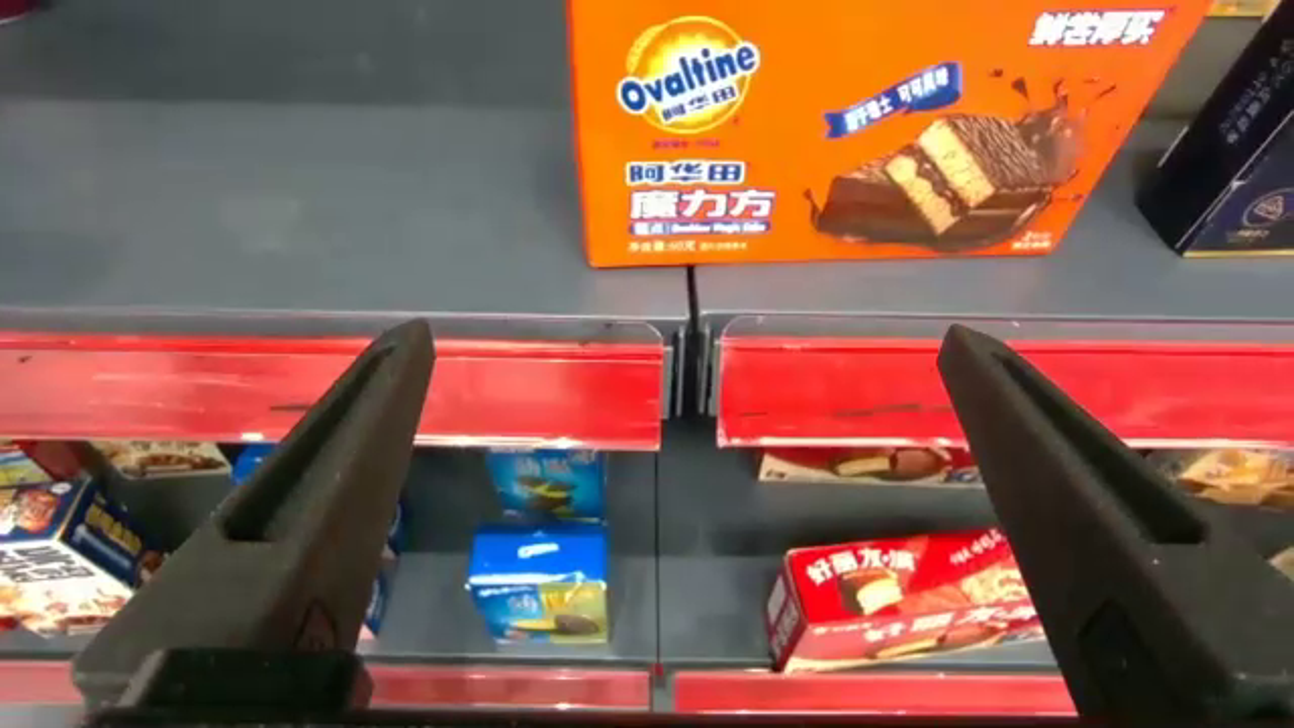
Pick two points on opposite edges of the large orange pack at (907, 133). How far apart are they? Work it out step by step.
Actual size: about 17.0 cm
Edge pixels: (579, 133), (1125, 133)
Size in the image = 1125 - 579 = 546 px
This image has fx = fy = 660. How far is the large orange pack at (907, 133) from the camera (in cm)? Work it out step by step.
Distance = focal length * actual size / size in the image = 660 * 17.0 / 546 = 20.5 cm
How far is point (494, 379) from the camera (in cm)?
22.5
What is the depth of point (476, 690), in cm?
54.2
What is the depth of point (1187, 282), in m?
0.236
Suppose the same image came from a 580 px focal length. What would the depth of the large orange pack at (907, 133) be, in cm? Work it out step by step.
Distance = focal length * actual size / size in the image = 580 * 17.0 / 546 = 18.1 cm
